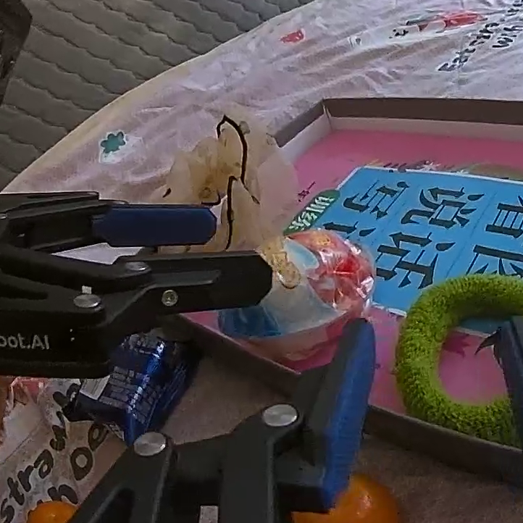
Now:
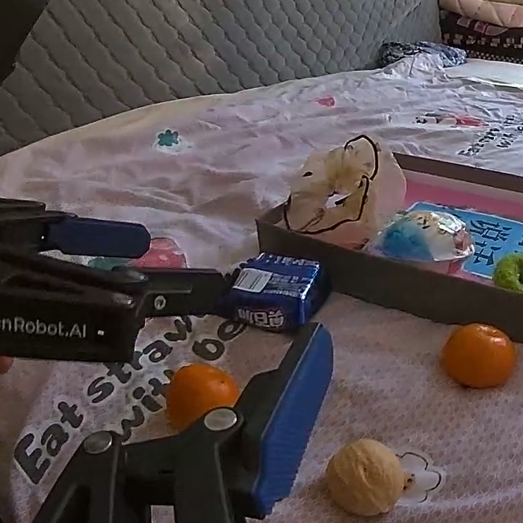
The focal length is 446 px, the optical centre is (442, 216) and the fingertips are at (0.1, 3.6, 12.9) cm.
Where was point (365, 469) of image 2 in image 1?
out of view
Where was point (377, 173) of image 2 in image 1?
[248, 171]
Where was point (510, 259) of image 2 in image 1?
[433, 300]
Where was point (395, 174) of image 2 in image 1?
[279, 161]
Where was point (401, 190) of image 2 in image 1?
[290, 184]
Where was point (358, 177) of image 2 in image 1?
[228, 179]
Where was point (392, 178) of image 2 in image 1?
[277, 168]
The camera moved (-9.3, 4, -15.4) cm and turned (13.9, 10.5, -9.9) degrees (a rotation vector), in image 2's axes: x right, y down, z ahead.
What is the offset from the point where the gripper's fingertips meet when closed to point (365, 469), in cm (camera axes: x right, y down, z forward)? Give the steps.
In image 1: out of view, so can't triangulate
Depth ≈ 15.7 cm
Right of the camera ≈ -3.1 cm
Down from the camera ≈ 10.2 cm
From the fingertips = (right, down, depth) - fingertips = (-3.1, 10.2, 15.7) - (0.1, 3.6, 12.9) = (-3.2, 6.6, 2.8) cm
Between the fingers? no
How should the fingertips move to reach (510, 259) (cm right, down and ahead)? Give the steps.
In image 1: (433, 300)
Lens distortion: small
Corrected for the turn = (433, 300) rotated by (-13.9, -10.5, 9.9) degrees = (320, 413)
Parallax in x = 320 - 510 = -190 px
Pixels from centre = 320 - 442 = -122 px
Depth = (focal length · move right - pixels from centre · move ahead) / parallax = (446 · (-9.3) - (-122) · (-15.4)) / (-190) = (-4147.8 - 1878.8) / (-190) = -6026.6 / (-190) = 31.7 cm
Right of the camera = (x - centre x) · depth / focal length = (510 - 442) · 31.7 / 446 = 4.8 cm
Down from the camera = (y - centre y) · depth / focal length = (259 - 216) · 31.7 / 446 = 3.1 cm
From the fingertips = (right, down, depth) - fingertips = (4.8, 3.1, 31.7) - (0.1, 3.6, 12.9) = (4.7, -0.5, 18.8) cm
Between the fingers? no
